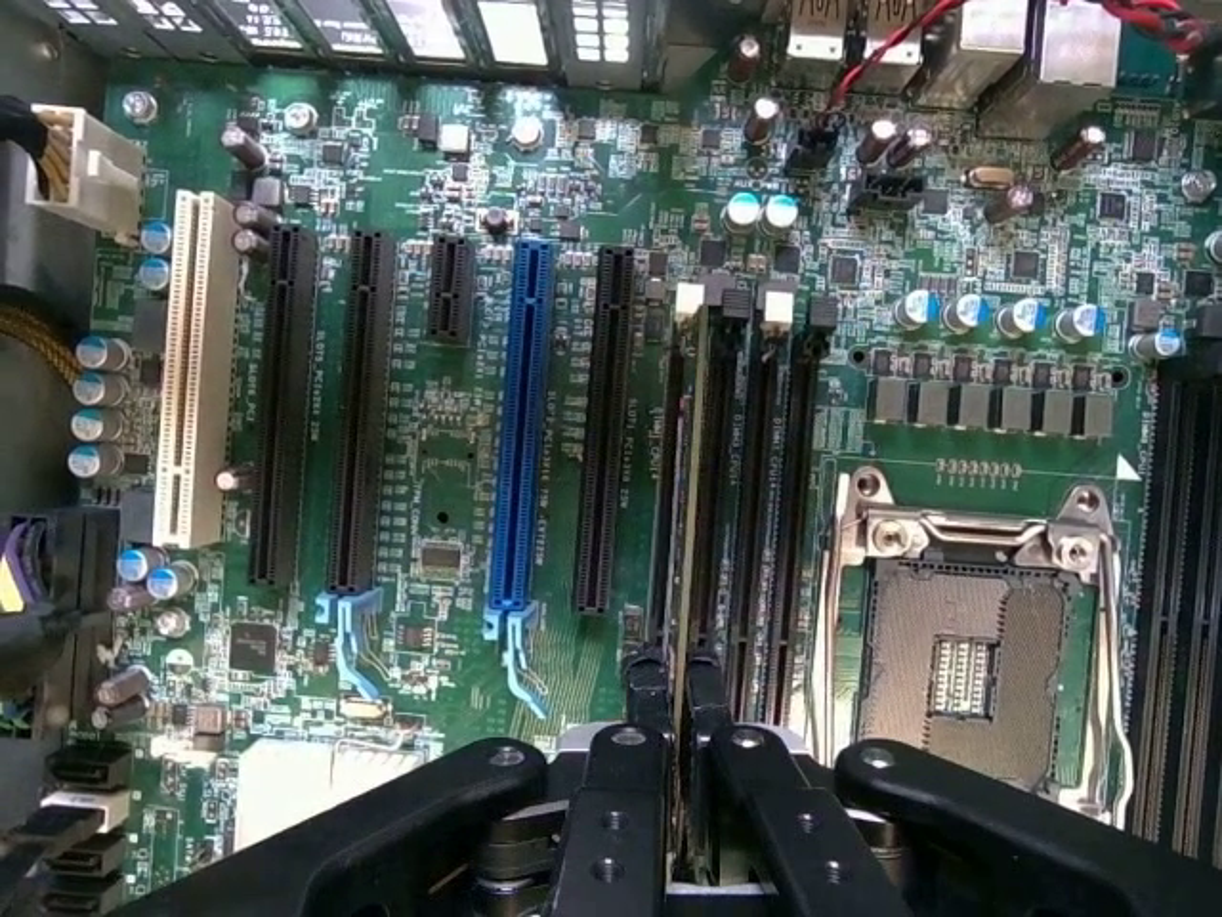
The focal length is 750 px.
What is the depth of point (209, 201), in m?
0.18
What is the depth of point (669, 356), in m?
0.19
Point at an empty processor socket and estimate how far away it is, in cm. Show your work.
Position in the image: (965, 660)
Endpoints: (866, 663), (1054, 680)
Apparent size = sqrt((1054 - 866)^2 + (680 - 663)^2) = 189 px
Real size ≈ 4.9 cm
Depth = focal length * real size / apparent size = 750 * 4.9 / 189 = 19.4 cm
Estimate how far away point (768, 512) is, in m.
0.19
